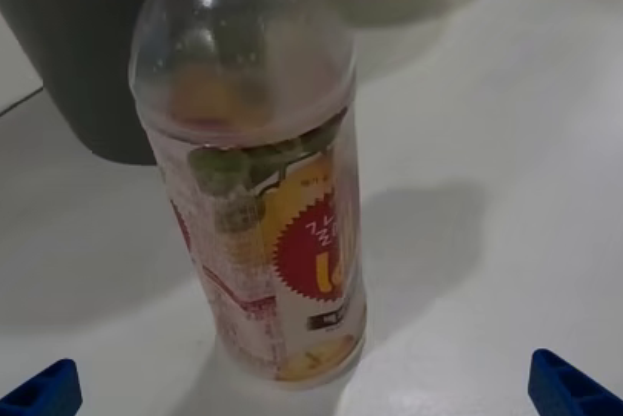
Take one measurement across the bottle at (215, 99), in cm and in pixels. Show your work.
True span ≈ 6.2 cm
Edge pixels: (136, 103), (354, 94)
Apparent span = √((354 − 136)² + (103 − 94)²) = 218 px
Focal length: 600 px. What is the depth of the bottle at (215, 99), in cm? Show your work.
Distance from the camera = focal length × true span ÷ apparent span = 600 × 6.2 ÷ 218 = 17.1 cm
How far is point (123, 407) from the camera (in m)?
0.268
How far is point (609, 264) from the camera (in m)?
0.296
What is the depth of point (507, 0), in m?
0.474
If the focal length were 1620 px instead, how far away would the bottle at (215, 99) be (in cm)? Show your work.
Distance from the camera = focal length × true span ÷ apparent span = 1620 × 6.2 ÷ 218 = 46.1 cm
